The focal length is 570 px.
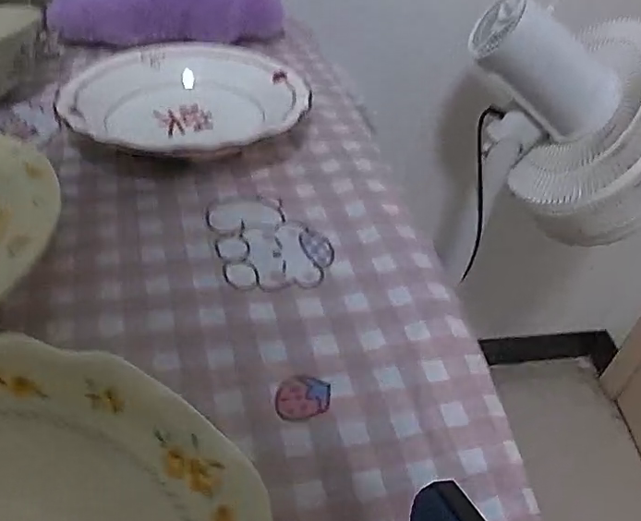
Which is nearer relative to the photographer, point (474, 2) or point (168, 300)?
point (168, 300)

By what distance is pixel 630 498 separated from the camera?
40.81 inches

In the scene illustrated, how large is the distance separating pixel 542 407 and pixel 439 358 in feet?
3.449

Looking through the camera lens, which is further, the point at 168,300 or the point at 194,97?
the point at 194,97

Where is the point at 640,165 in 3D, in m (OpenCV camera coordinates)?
(0.314, -0.097, 0.484)

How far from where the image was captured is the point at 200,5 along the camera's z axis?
49.0cm

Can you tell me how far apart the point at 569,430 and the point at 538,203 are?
76.6 cm

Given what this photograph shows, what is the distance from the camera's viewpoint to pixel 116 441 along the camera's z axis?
0.188m

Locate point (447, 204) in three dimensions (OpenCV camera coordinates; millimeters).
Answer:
(200, -88, 874)

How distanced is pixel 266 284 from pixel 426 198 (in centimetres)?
61.1

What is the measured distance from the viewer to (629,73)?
1.741 feet

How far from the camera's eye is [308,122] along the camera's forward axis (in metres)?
0.422

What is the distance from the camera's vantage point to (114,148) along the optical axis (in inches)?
14.30

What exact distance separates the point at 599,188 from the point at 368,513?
44.8cm

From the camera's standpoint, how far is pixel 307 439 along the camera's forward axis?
0.224 m

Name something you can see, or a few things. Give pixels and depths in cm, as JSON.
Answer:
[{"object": "small red-rimmed plate", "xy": [184, 101], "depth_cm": 41.6}, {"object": "white floor fan", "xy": [586, 128], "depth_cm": 55.4}]

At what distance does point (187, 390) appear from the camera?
0.232 m
